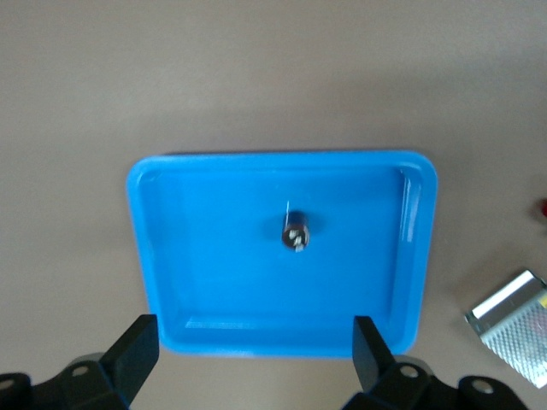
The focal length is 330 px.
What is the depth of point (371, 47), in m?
0.331
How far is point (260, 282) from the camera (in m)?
0.426
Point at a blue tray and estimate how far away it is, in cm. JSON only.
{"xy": [231, 292], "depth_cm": 43.4}
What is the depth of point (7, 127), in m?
0.377
